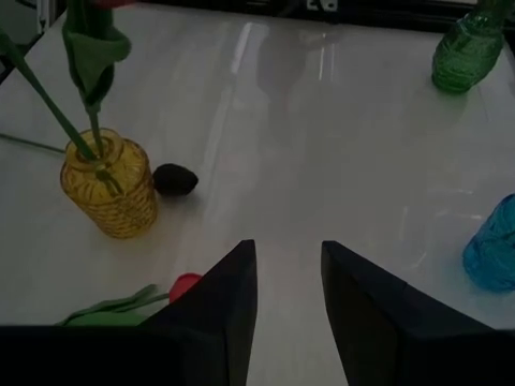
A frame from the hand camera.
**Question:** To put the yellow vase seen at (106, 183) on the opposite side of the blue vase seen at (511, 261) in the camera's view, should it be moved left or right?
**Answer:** right

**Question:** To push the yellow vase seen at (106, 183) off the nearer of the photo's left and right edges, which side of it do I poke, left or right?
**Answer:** right

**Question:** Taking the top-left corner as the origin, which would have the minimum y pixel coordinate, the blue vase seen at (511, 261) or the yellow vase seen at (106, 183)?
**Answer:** the yellow vase

